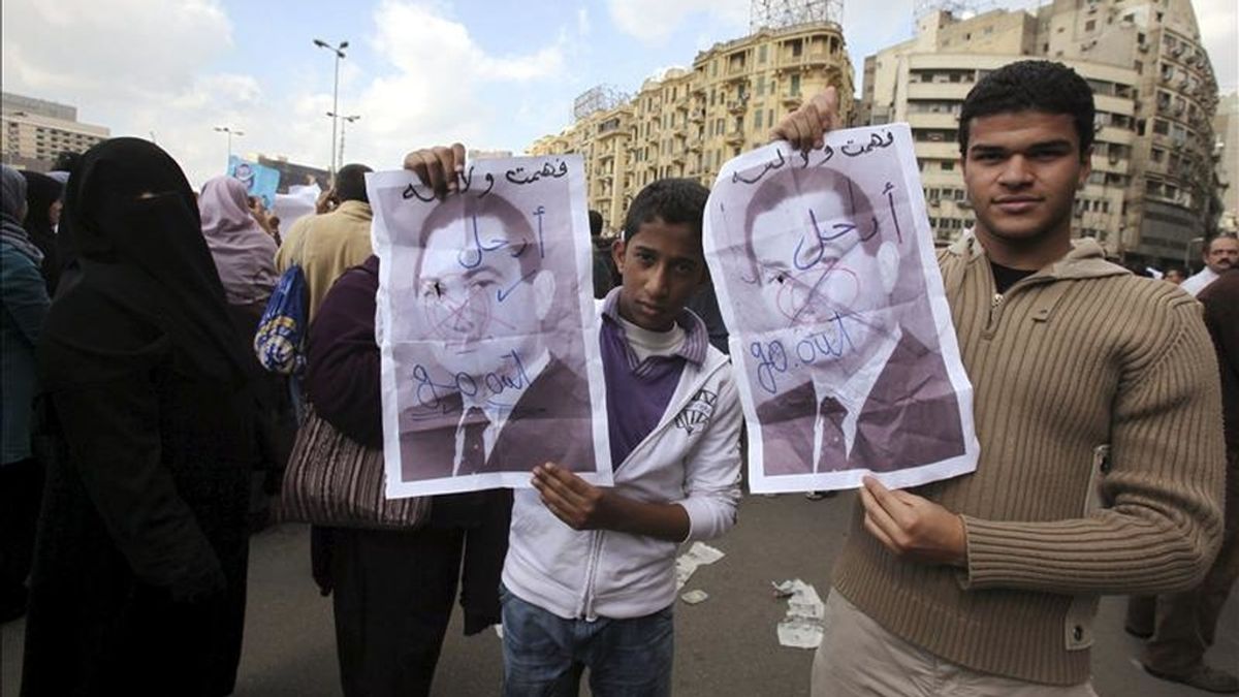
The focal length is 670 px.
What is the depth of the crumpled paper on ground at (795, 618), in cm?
339.6
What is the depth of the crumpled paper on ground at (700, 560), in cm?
397.7
